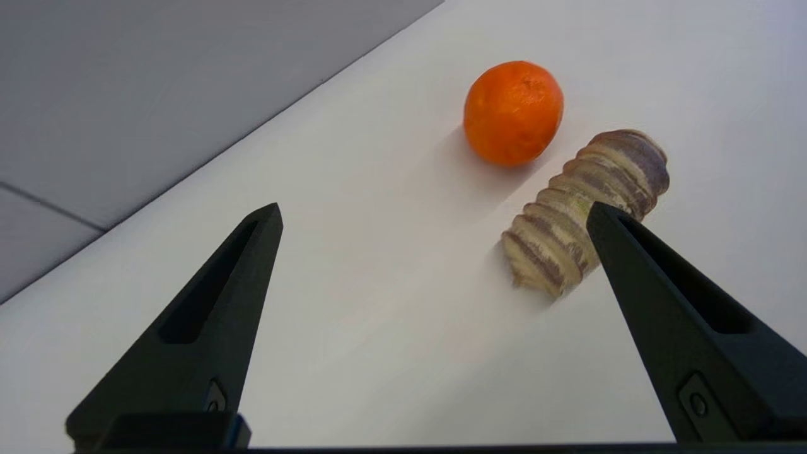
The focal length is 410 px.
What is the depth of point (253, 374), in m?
0.30
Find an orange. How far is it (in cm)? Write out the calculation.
Location: (514, 101)
Edge pixels: (495, 163), (529, 62)
Span in the image = sqrt((529 - 495)^2 + (163 - 62)^2) = 107 px
True span: about 7.6 cm
Distance from the camera = focal length * true span / span in the image = 410 * 7.6 / 107 = 29.1 cm
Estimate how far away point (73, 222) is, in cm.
31.6
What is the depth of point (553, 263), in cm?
28.0
